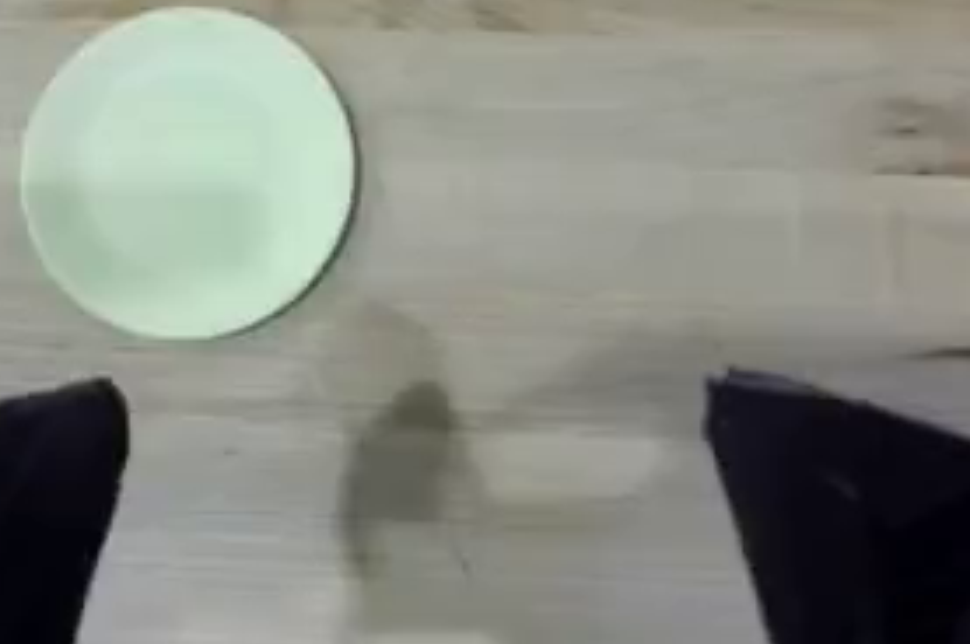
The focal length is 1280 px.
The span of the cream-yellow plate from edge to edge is 11.5 cm.
